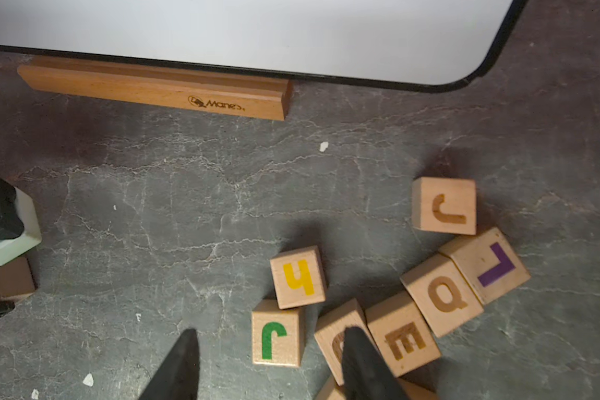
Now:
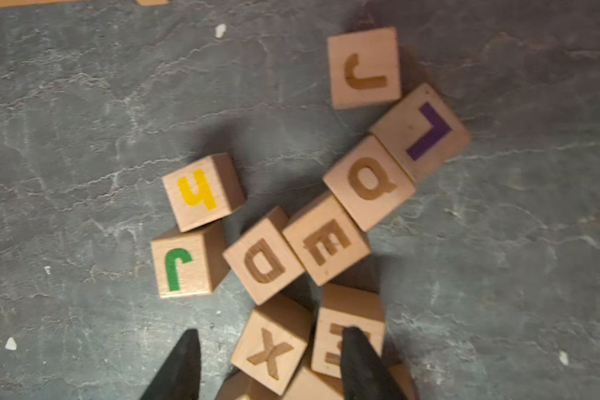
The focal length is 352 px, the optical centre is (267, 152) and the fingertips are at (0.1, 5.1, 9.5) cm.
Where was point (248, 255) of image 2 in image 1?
[335, 339]
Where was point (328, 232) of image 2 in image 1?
[406, 333]
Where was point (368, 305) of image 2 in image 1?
out of view
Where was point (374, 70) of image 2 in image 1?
[456, 209]
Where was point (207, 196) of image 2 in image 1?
[307, 283]
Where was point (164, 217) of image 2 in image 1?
[252, 289]
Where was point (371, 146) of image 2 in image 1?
[449, 268]
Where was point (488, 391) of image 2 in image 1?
out of view
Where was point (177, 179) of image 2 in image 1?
[283, 263]
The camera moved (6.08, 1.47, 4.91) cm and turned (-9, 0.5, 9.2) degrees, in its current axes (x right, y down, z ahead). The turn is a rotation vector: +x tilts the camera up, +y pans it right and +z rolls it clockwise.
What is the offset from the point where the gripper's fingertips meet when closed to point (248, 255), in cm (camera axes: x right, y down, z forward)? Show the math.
Same point in image 1: (335, 339)
Lens distortion: small
Corrected for the turn = (335, 339) rotated by (9, -0.5, -9.2) degrees = (350, 261)
Shift in x = 350 - 248 = 102 px
Pixels from centre = 350 - 267 = 83 px
Depth = (focal length × move right - pixels from centre × move ahead) / shift = (352 × 6.08 - 83 × 4.91) / 102 = (2140.16 - 407.53) / 102 = 1732.63 / 102 = 17.0 cm
Right of the camera ≈ -0.9 cm
Down from the camera ≈ 4.6 cm
From the fingertips = (right, down, depth) - fingertips = (-0.9, 4.6, 17.0) - (0.1, 5.1, 9.5) = (-1.0, -0.5, 7.5) cm
Between the fingers? no
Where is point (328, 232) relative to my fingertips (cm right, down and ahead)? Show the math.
Same point in image 1: (406, 333)
Lens distortion: small
Corrected for the turn = (406, 333) rotated by (9, -0.5, -9.2) degrees = (416, 245)
Shift in x = 416 - 328 = 88 px
Pixels from centre = 416 - 267 = 149 px
Depth = (focal length × move right - pixels from centre × move ahead) / shift = (352 × 6.08 - 149 × 4.91) / 88 = (2140.16 - 731.59) / 88 = 1408.57 / 88 = 16.0 cm
Right of the camera ≈ 2.8 cm
Down from the camera ≈ 3.4 cm
From the fingertips = (right, down, depth) - fingertips = (2.8, 3.4, 16.0) - (0.1, 5.1, 9.5) = (2.7, -1.7, 6.5) cm
Between the fingers? no
